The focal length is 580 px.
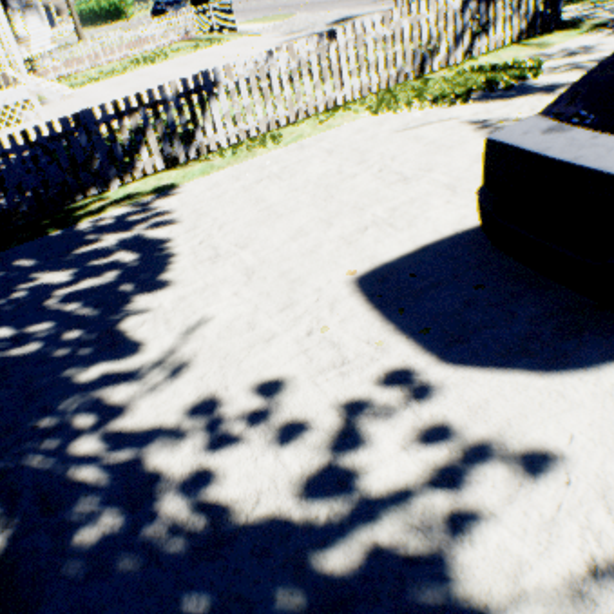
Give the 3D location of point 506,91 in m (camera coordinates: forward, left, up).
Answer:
(9.42, -2.99, 3.31)

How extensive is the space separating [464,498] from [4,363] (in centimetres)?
415

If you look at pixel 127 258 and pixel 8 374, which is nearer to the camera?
pixel 8 374

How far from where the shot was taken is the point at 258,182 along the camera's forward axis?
26.5ft

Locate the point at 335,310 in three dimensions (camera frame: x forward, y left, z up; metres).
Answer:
(4.90, -0.21, -0.03)

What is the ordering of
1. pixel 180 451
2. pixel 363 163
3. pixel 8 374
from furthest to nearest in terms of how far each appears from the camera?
pixel 363 163 → pixel 8 374 → pixel 180 451

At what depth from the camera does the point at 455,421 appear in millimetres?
3621

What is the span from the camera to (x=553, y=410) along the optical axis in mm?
3584

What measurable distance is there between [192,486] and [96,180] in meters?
6.77

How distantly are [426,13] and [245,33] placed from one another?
51.3 feet

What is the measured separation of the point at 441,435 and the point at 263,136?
7587 mm

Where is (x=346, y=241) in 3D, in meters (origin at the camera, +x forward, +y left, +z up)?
(5.97, -0.37, 0.66)

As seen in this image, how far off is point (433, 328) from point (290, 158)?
5.00 metres

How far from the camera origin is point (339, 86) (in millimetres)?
10426

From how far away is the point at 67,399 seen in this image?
175 inches

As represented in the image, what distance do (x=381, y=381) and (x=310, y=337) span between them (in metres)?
0.80

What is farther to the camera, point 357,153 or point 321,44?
point 321,44

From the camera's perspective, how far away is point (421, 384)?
395 centimetres

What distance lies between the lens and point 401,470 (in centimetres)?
336

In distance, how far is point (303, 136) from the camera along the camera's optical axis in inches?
376

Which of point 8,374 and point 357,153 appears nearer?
point 8,374

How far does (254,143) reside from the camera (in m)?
9.63

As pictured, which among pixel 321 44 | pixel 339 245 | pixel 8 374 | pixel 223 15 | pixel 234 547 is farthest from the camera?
pixel 223 15
